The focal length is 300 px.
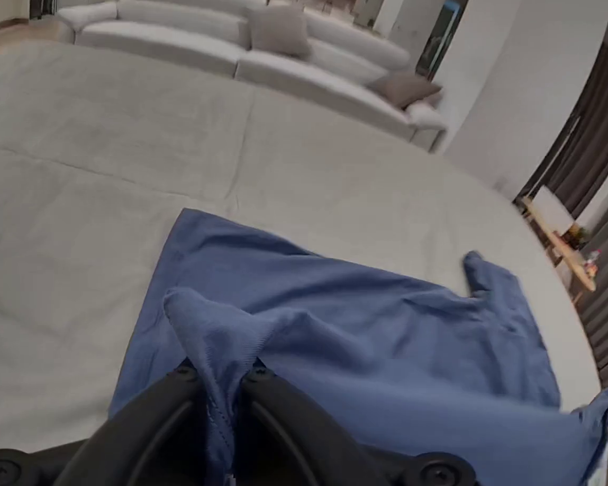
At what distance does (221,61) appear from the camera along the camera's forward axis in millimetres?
1454

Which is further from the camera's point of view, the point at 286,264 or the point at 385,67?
the point at 385,67

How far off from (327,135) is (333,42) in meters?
1.730

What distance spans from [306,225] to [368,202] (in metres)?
0.136

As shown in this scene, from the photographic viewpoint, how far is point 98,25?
124.7cm

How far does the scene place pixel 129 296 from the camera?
207 millimetres

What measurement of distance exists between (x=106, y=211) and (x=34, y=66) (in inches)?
19.50

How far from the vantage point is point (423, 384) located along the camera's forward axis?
0.234 metres

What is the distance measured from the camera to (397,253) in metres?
0.390

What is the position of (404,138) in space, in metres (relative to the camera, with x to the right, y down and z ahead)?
(0.652, -0.628, 1.767)

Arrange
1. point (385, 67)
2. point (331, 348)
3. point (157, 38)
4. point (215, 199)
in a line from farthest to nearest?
point (385, 67) > point (157, 38) > point (215, 199) > point (331, 348)

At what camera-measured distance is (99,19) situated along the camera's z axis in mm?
1249

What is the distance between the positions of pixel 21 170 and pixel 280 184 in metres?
0.321

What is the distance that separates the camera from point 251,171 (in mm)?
377

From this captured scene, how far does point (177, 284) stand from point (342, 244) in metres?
0.196

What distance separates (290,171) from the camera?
0.414m

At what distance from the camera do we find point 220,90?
1.713 feet

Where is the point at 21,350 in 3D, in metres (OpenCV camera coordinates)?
(-0.192, 0.084, 0.138)

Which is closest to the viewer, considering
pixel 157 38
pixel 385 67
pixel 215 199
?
pixel 215 199

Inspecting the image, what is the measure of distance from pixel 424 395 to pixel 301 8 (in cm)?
216.4

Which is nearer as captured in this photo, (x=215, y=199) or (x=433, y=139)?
(x=215, y=199)

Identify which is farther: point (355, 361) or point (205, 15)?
point (205, 15)

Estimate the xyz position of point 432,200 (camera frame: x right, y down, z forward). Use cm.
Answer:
(25.0, -7.7, 55.3)
